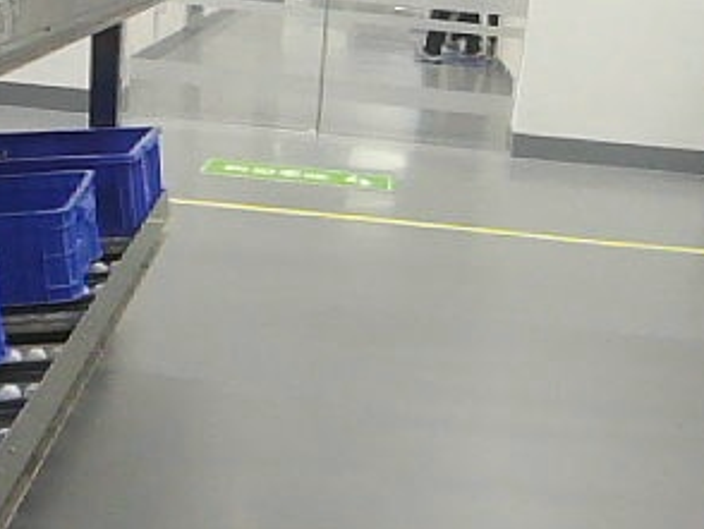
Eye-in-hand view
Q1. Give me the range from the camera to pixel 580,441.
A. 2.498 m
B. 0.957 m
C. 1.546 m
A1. A

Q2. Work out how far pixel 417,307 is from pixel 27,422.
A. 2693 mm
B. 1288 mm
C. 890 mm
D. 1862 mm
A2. D

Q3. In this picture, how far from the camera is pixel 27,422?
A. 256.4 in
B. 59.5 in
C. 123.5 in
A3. B

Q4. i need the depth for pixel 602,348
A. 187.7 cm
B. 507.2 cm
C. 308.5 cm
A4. C

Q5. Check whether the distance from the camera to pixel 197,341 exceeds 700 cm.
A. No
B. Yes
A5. A

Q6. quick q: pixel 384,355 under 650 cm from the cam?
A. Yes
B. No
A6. A

